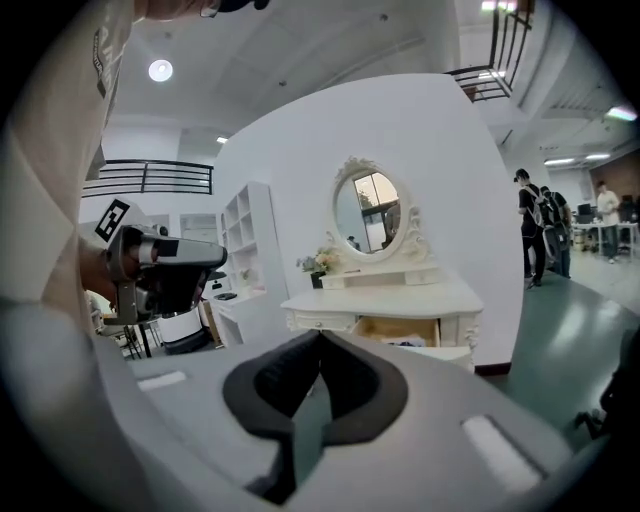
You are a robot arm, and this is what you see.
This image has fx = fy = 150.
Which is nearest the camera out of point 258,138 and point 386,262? Point 386,262
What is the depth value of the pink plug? No pink plug visible
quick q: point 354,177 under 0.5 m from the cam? No
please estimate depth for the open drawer ~0.57 m
